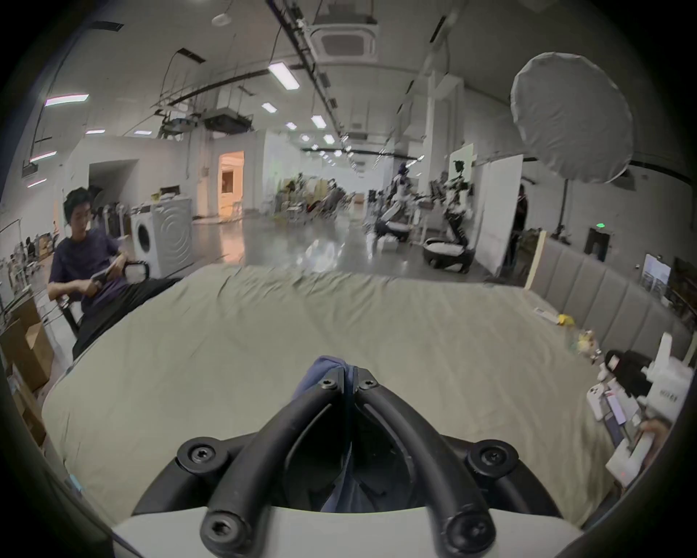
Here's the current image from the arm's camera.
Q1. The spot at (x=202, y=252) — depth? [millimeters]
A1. 2877 mm

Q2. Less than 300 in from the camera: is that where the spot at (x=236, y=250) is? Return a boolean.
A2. True

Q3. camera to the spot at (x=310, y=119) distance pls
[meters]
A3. 5.781 m

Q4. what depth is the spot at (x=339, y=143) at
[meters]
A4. 6.416 m

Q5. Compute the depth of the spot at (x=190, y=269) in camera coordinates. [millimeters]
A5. 2038 mm

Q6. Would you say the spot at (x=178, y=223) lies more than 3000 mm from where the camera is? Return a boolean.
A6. False

